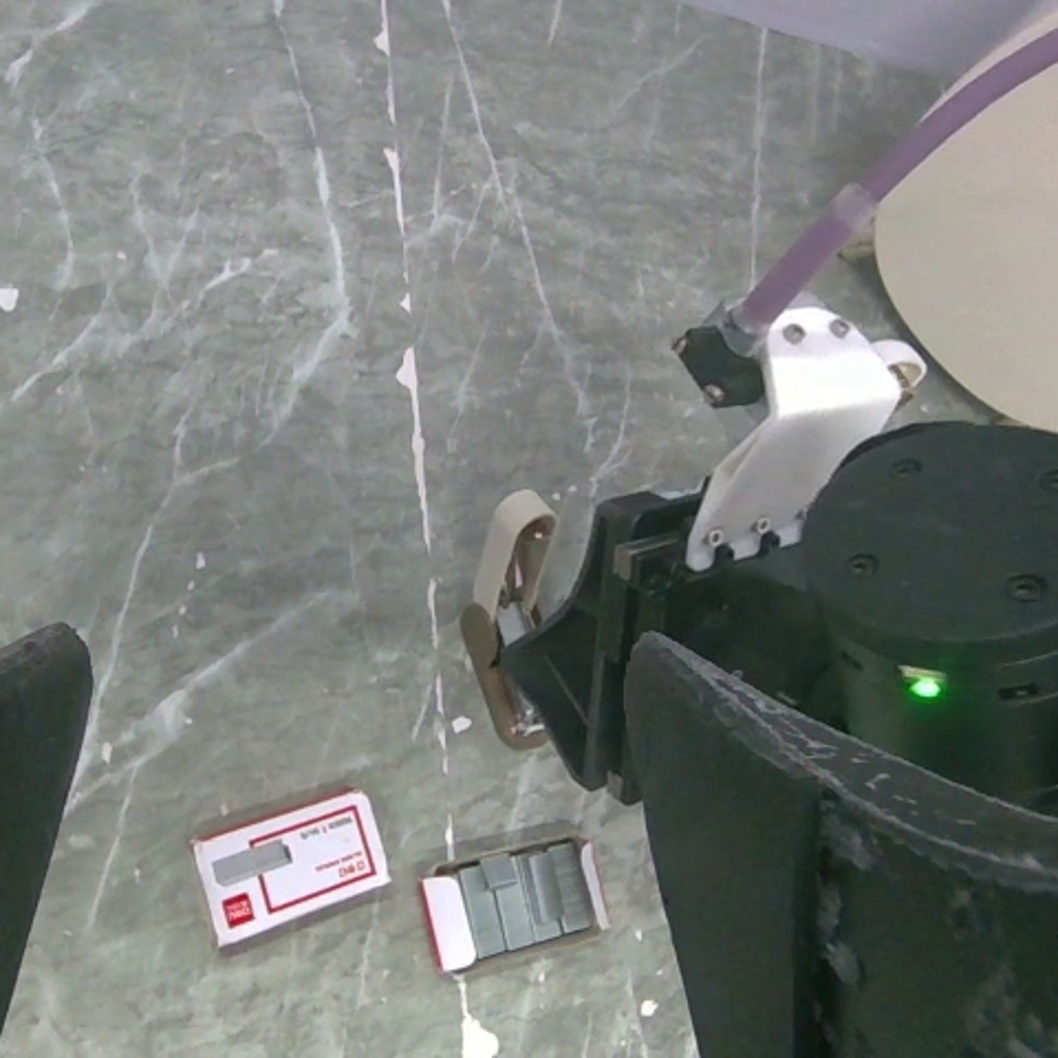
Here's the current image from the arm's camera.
Prompt: Estimate the actual length of the little red box. (Unit: millimetres) Number only.
Response: 67

Prompt: the staples how wide
(Unit: millimetres) Number only.
Response: 40

Prompt: What distance is there between the little red box at column 294, row 865 and the staples at column 523, row 902, in millimetres? Number only.
Response: 100

Prompt: Let's figure out how wide the little red box is. (Unit: millimetres) Number only.
Response: 39

